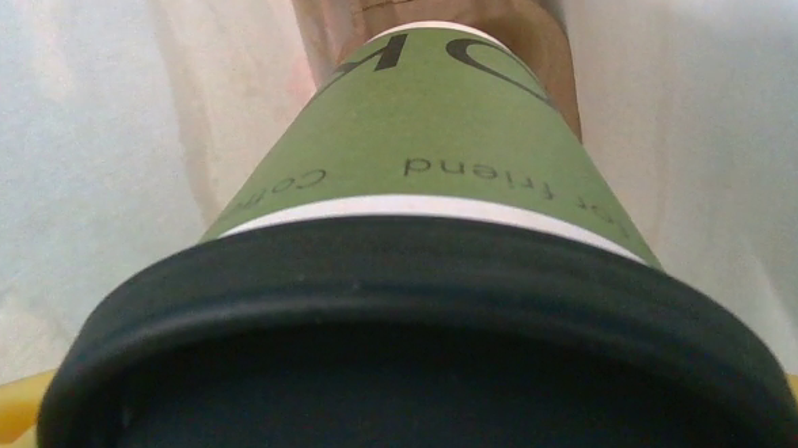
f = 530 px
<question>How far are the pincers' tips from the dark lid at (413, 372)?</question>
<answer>4.8 cm</answer>
